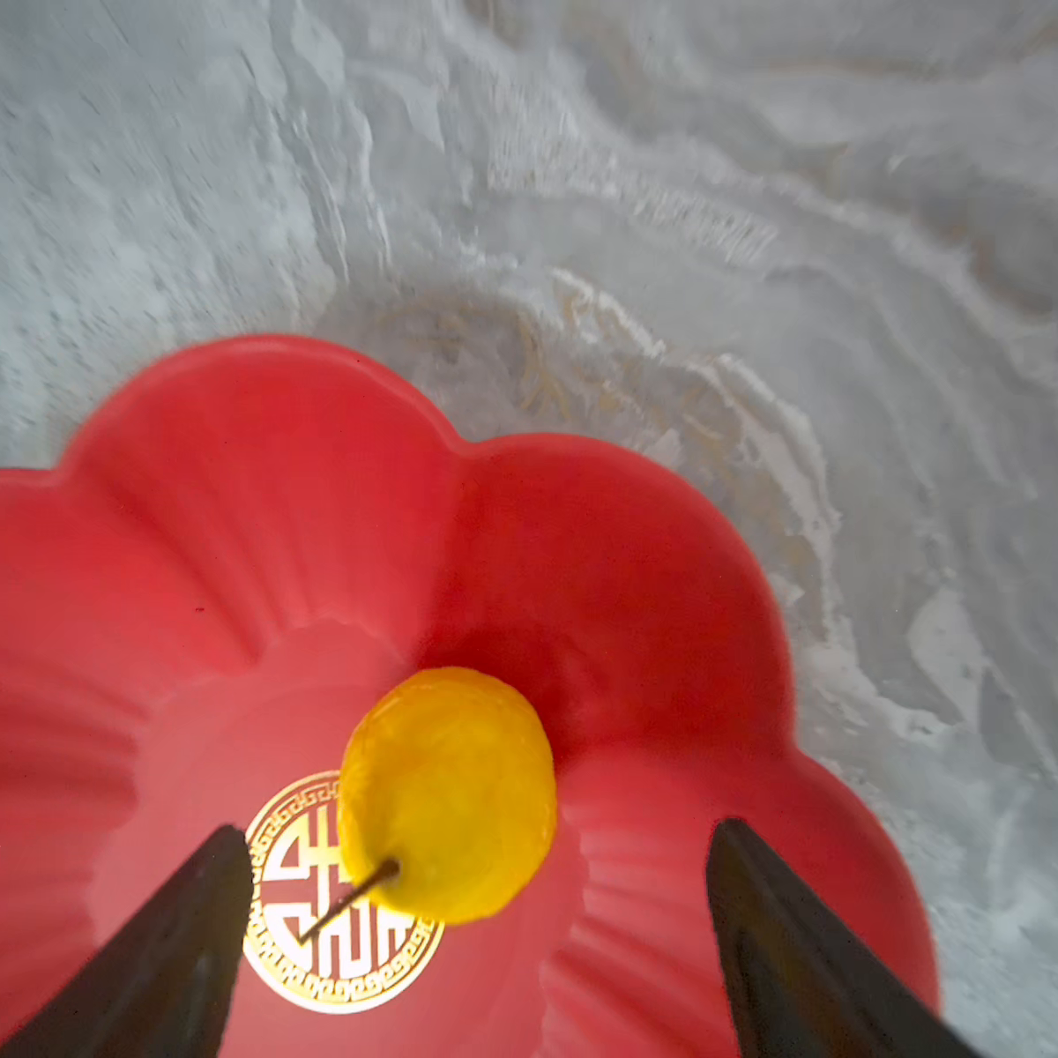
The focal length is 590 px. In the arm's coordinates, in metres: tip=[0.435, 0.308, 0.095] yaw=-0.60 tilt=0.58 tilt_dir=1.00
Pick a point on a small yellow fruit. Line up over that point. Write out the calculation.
Small yellow fruit: pixel (448, 777)
Going straight down, the gripper lands at: (471, 803)
Offset right in the picture ≈ -0.004 m
Offset up in the picture ≈ 0.004 m
Picture right, in the arm's axes = (cos(yaw), sin(yaw)) = (cos(-0.60), sin(-0.60)) = (0.825, -0.565)
Picture up, in the arm's axes = (-sin(yaw), cos(yaw)) = (0.565, 0.825)
Move = offset right × picture right + offset up × picture up = -0.004 × (0.825, -0.565) + 0.004 × (0.565, 0.825) = (-0.001, 0.006) m
New position = tip + move = (0.435, 0.308) + (-0.001, 0.006) = (0.434, 0.314) m
Distance to move = √((-0.001)² + 0.006²) = 0.006 m
Lined up to begin with (within 0.02 m)? 0.006 < 0.02, so yes
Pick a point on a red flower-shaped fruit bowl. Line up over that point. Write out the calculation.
Red flower-shaped fruit bowl: pixel (84, 659)
Going straight down, the gripper lands at: (471, 803)
Offset right in the picture ≈ -0.102 m
Offset up in the picture ≈ 0.023 m
Picture right, in the arm's axes = (cos(yaw), sin(yaw)) = (cos(-0.60), sin(-0.60)) = (0.825, -0.565)
Picture up, in the arm's axes = (-sin(yaw), cos(yaw)) = (0.565, 0.825)
Move = offset right × picture right + offset up × picture up = -0.102 × (0.825, -0.565) + 0.023 × (0.565, 0.825) = (-0.071, 0.077) m
New position = tip + move = (0.435, 0.308) + (-0.071, 0.077) = (0.364, 0.385) m
Distance to move = √((-0.071)² + 0.077²) = 0.105 m
Lined up to begin with (within 0.02 m)? 0.105 ≥ 0.02, so no
